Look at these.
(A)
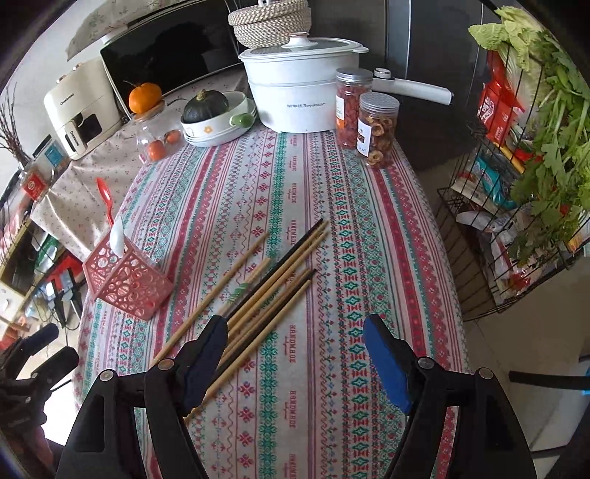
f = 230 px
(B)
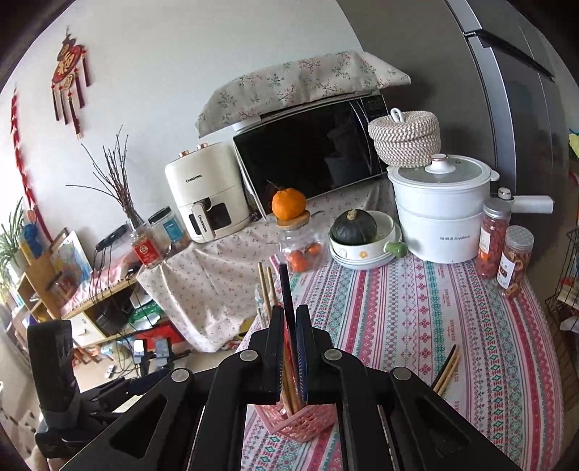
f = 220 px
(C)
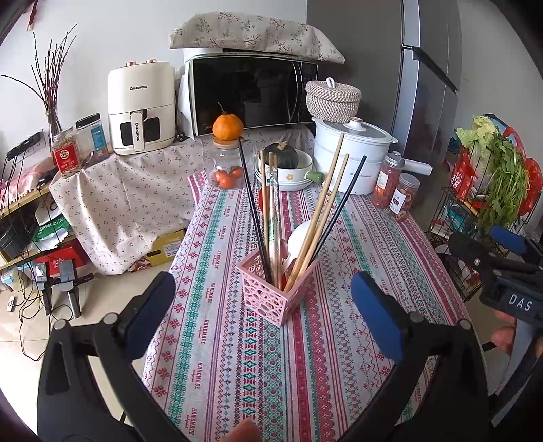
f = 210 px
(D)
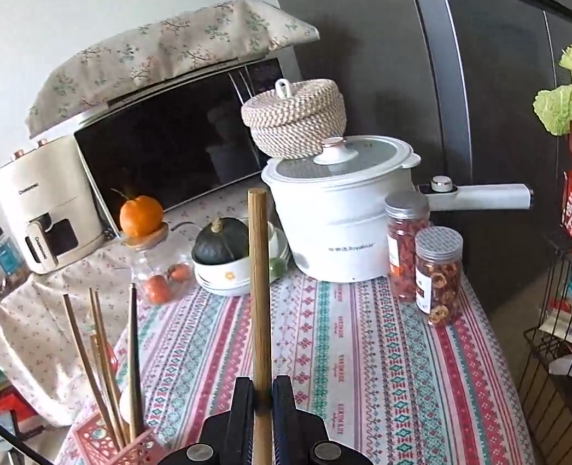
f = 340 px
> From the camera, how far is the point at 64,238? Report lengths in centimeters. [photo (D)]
64.6 cm
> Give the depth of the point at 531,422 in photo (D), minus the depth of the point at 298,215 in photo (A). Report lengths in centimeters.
9.8 cm
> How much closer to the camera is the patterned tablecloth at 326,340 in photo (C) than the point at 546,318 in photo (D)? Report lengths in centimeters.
15.0 cm
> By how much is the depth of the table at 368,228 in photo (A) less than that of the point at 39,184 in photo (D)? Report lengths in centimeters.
30.5 cm
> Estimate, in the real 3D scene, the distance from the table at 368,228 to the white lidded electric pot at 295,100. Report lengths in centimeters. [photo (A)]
25.1 cm
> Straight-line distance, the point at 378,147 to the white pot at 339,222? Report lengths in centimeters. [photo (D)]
15.9 cm
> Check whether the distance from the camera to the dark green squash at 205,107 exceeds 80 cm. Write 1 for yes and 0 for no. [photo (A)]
0
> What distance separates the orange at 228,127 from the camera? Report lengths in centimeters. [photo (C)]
48.4 cm
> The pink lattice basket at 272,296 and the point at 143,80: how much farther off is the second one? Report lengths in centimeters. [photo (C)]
20.0 cm
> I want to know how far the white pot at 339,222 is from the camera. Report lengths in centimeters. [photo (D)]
44.9 cm
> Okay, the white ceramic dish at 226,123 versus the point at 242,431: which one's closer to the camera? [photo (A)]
The point at 242,431
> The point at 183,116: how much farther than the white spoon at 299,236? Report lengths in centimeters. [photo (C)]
33.8 cm
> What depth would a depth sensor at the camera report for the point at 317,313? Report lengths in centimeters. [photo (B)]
41.8 cm
